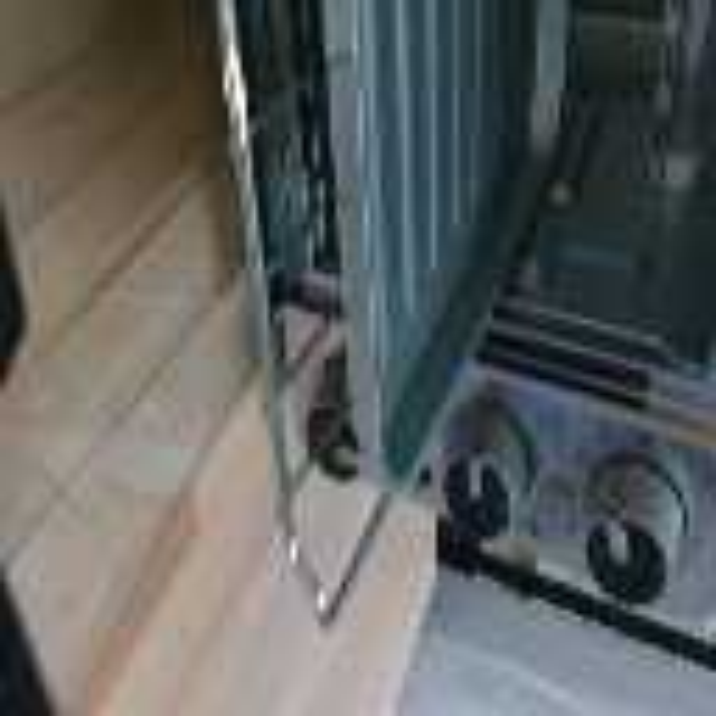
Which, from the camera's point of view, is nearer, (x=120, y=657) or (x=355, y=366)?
(x=355, y=366)

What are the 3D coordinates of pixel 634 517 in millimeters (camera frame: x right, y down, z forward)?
(98, 43, 247)

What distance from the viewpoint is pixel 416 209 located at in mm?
207

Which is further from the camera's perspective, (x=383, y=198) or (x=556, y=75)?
(x=556, y=75)

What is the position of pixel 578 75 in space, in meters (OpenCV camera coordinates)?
(0.128, -0.123, 0.406)

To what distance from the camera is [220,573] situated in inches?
13.02

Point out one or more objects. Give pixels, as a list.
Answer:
- handle (271, 338)

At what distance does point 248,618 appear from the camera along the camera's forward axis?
1.200 ft

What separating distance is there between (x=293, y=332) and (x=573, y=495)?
0.13m

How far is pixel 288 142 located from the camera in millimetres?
286

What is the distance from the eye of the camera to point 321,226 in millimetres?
308

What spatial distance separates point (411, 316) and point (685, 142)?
6.67 inches

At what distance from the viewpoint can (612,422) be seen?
10.10 inches

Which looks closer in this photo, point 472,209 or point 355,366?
point 355,366

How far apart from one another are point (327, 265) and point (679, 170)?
0.531ft

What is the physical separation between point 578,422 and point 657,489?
0.03m

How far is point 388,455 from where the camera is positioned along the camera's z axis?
205mm

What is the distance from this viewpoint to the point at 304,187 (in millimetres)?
299
